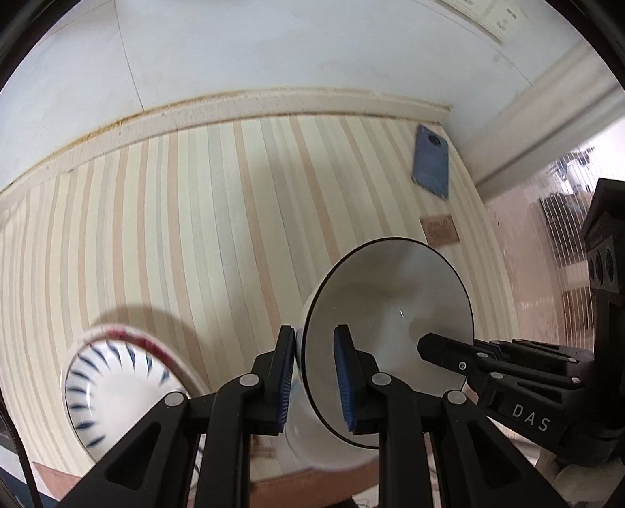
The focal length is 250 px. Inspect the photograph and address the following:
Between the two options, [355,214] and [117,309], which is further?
[355,214]

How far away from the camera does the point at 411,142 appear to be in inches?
15.45

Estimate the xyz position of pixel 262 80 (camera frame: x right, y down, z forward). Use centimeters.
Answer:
(-6.8, -23.9, 27.8)

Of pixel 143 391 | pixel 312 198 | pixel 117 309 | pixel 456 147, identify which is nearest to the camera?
pixel 143 391

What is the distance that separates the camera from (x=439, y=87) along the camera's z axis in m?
0.340

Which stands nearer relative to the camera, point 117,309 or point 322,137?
point 117,309

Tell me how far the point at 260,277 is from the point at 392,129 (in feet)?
1.124

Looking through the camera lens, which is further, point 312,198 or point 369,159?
point 369,159

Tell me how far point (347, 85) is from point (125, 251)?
15.24 inches

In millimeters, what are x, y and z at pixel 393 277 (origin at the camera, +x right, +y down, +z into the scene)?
(51, 14, 150)

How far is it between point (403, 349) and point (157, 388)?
230 mm

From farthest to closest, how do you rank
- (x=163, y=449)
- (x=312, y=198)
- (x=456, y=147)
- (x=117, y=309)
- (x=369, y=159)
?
(x=456, y=147)
(x=369, y=159)
(x=312, y=198)
(x=117, y=309)
(x=163, y=449)

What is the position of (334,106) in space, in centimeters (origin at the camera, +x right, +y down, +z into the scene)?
(3.5, -23.9, 35.1)

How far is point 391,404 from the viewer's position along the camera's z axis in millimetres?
62

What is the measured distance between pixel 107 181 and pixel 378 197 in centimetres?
38.9

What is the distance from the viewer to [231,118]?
0.315 meters

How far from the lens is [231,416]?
0.186ft

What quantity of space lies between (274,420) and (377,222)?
294 mm

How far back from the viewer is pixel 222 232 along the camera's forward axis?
272 mm

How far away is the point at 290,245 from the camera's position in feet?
0.941

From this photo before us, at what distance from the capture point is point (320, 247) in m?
0.295

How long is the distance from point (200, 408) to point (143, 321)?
0.220 metres

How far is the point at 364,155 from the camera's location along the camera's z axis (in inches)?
13.90
